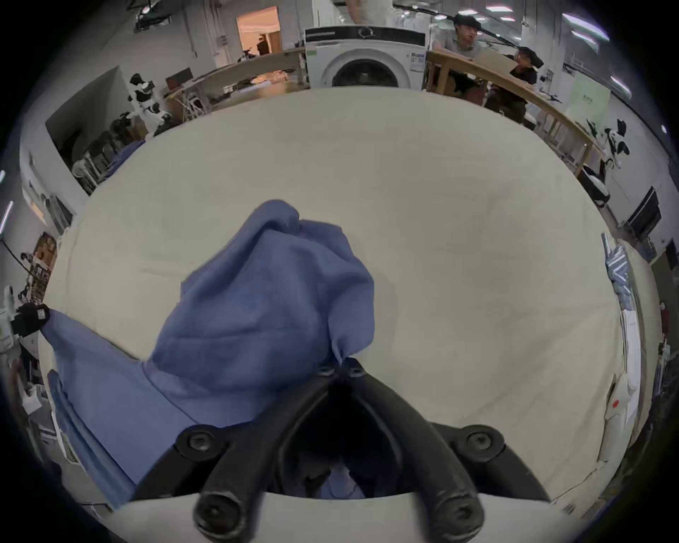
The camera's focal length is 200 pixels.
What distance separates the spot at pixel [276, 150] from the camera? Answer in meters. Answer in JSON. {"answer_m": 0.250}
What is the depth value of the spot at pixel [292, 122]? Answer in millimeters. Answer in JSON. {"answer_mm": 309}
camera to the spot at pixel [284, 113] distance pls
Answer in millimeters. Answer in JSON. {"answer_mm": 346}
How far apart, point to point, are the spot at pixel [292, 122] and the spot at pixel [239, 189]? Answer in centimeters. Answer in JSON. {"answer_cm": 21.3}
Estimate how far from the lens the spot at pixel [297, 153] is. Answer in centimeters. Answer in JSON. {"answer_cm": 23.9}
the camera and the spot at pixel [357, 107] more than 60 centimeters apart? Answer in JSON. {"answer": false}
